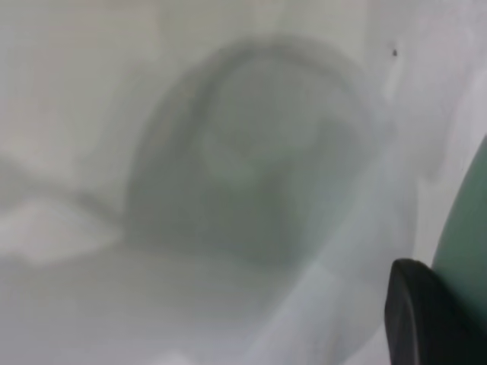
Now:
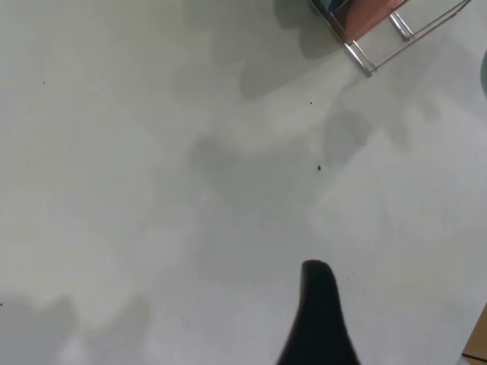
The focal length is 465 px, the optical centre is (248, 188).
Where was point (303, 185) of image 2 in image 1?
[374, 73]
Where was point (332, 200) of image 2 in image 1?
[404, 99]
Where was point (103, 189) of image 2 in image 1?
[90, 37]
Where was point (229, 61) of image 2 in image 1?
out of view
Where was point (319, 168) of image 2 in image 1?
[394, 52]
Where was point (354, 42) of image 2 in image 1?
out of view
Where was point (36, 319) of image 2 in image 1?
out of view
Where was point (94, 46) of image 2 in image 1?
out of view
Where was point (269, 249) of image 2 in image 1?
[326, 162]
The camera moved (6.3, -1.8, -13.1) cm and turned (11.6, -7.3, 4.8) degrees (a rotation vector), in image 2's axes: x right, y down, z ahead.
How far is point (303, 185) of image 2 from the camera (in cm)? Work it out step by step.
In image 1: (374, 73)
Lens distortion: small
Without the rotation = (374, 73) rotated by (-11.6, 7.3, -4.8) degrees = (429, 154)
Disparity in x = 429 - 303 = 126 px
Pixels from centre = 429 - 248 = 181 px
Depth = (focal length × move right - pixels from centre × move ahead) / disparity = (465 × 6.3 - 181 × (-13.1)) / 126 = (2929.5 - (-2371.1)) / 126 = 5300.6 / 126 = 42.1 cm
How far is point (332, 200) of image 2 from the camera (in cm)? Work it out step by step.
In image 1: (404, 99)
Lens distortion: small
Without the rotation = (404, 99) rotated by (-11.6, 7.3, -4.8) degrees = (465, 177)
Disparity in x = 465 - 332 = 133 px
Pixels from centre = 465 - 248 = 217 px
Depth = (focal length × move right - pixels from centre × move ahead) / disparity = (465 × 6.3 - 217 × (-13.1)) / 133 = (2929.5 - (-2842.7)) / 133 = 5772.2 / 133 = 43.4 cm
